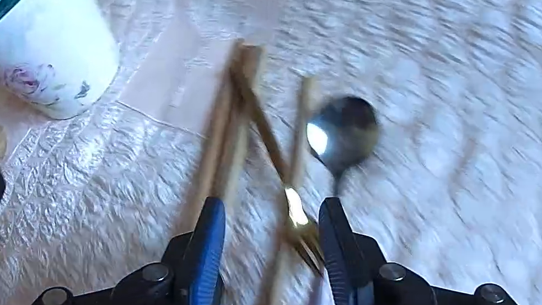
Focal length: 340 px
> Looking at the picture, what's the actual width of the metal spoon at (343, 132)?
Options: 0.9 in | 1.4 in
1.4 in
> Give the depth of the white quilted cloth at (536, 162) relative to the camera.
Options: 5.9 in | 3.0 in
5.9 in
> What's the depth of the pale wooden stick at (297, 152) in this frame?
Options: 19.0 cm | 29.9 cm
19.0 cm
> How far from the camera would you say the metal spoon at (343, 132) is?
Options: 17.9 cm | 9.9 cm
17.9 cm
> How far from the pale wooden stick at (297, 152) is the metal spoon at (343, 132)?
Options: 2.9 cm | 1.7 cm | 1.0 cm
2.9 cm
